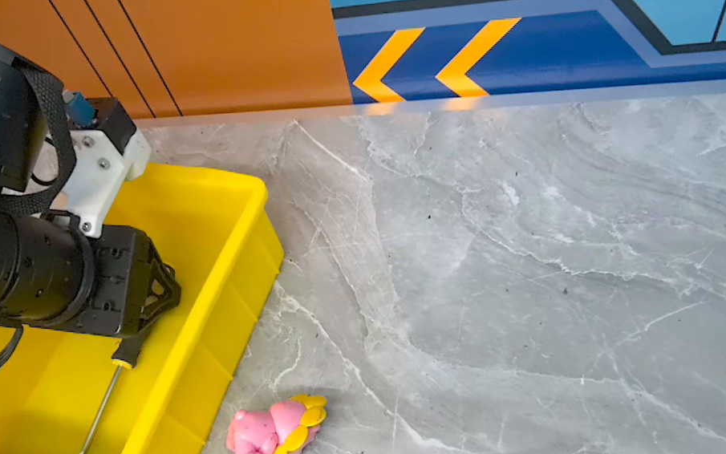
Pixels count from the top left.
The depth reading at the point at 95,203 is three hundred fifty-three millimetres.
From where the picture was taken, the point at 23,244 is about two hundred ninety-one millimetres away.
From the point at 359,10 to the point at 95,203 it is two hundred eighty-two millimetres.
